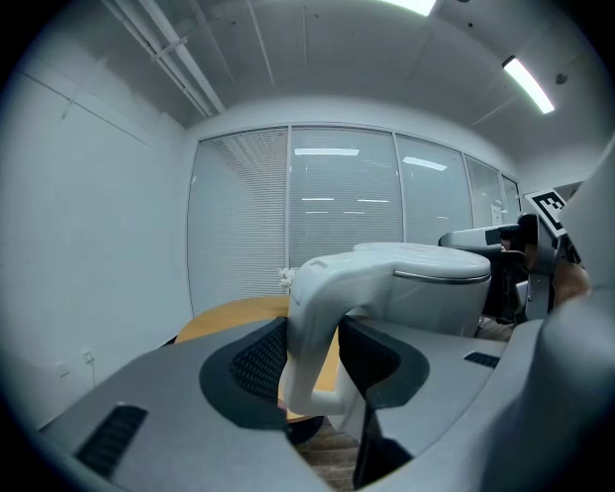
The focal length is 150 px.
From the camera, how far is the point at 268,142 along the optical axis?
125.3 centimetres

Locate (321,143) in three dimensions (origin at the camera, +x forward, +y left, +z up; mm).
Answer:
(1259, -130, 989)

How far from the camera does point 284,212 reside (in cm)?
125.6

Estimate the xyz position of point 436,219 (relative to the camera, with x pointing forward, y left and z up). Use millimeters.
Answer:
(1243, -1327, 275)

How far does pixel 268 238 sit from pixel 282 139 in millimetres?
972

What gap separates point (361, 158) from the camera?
4.117 feet

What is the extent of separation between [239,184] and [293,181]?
50.6 centimetres

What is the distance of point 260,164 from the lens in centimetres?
125.3

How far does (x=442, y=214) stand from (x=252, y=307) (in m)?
1.968

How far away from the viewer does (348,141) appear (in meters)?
1.257

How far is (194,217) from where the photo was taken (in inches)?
49.05

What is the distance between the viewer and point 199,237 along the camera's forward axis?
124.7 cm

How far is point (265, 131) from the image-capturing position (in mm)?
1252

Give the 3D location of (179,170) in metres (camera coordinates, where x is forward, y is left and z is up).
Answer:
(1.159, 1.308, 0.766)

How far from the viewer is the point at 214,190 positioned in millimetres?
1249

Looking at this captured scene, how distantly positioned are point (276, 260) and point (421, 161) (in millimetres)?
1815

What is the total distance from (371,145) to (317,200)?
2.725ft

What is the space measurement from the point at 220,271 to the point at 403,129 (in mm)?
2442
